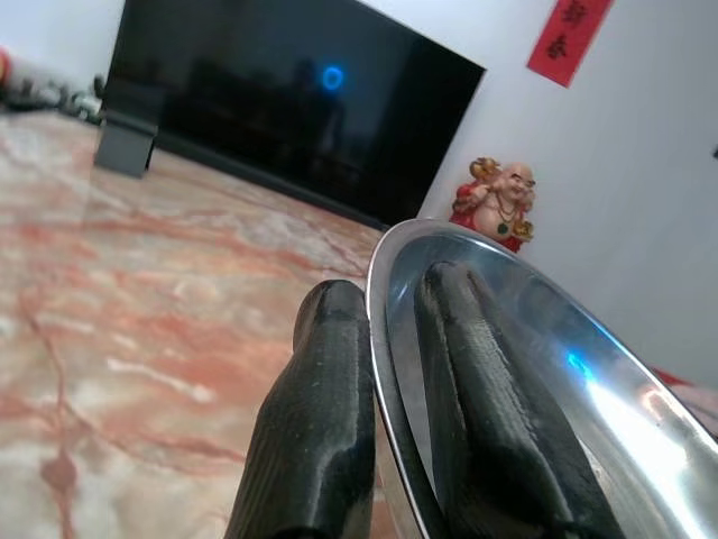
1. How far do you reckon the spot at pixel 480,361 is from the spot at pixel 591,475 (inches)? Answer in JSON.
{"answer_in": 0.8}
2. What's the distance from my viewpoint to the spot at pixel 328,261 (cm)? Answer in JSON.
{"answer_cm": 68.1}
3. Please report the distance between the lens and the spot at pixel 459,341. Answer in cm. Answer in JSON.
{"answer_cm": 7.0}
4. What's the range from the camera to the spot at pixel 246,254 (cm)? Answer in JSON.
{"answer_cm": 57.5}
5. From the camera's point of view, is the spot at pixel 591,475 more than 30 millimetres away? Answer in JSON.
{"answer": true}
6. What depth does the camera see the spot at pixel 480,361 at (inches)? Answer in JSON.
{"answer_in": 2.6}
